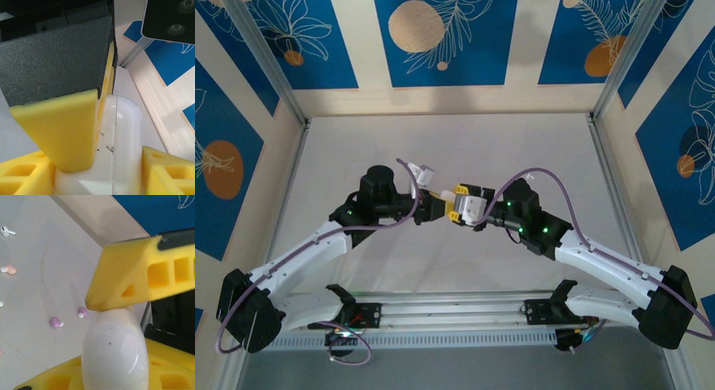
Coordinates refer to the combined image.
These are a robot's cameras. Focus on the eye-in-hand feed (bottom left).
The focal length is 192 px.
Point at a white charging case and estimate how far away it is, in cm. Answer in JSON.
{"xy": [114, 362], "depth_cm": 5.5}
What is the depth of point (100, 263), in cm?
9.1
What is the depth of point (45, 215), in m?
0.557
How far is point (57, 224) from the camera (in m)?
0.571
